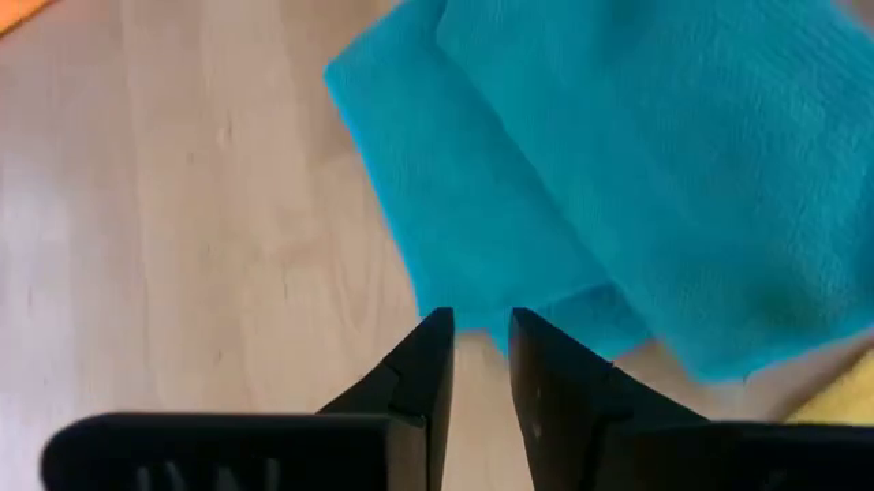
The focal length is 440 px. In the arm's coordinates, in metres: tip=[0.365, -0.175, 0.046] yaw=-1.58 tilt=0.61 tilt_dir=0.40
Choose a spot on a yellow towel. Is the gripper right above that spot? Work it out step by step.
Yellow towel: at (841, 407)
Where the gripper would land: (507, 331)
Offset right in the image ≈ 0.094 m
Offset up in the image ≈ -0.021 m
Image right, in the arm's axes = (cos(yaw), sin(yaw)) = (cos(-1.58), sin(-1.58)) = (-0.009, -1.000)
Image up, in the arm's axes = (-sin(yaw), cos(yaw)) = (1.000, -0.009)
Move = offset right · image right + offset up · image up = 0.094 · (-0.009, -1.000) + (-0.021) · (1.000, -0.009) = (-0.022, -0.094) m
New position = tip + move = (0.365, -0.175) + (-0.022, -0.094) = (0.343, -0.269) m
Distance to move = √((-0.022)² + (-0.094)²) = 0.097 m
Lined up (within 0.02 m)? 0.097 ≥ 0.02, so no
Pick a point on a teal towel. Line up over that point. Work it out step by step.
Teal towel: at (551, 199)
Where the gripper would land: (507, 331)
Offset right in the image ≈ 0.018 m
Offset up in the image ≈ 0.045 m
Image right, in the arm's axes = (cos(yaw), sin(yaw)) = (cos(-1.58), sin(-1.58)) = (-0.009, -1.000)
Image up, in the arm's axes = (-sin(yaw), cos(yaw)) = (1.000, -0.009)
Move = offset right · image right + offset up · image up = 0.018 · (-0.009, -1.000) + 0.045 · (1.000, -0.009) = (0.045, -0.018) m
New position = tip + move = (0.365, -0.175) + (0.045, -0.018) = (0.410, -0.193) m
Distance to move = √(0.045² + (-0.018)²) = 0.048 m
Lined up to begin with (within 0.02 m)? 0.048 ≥ 0.02, so no
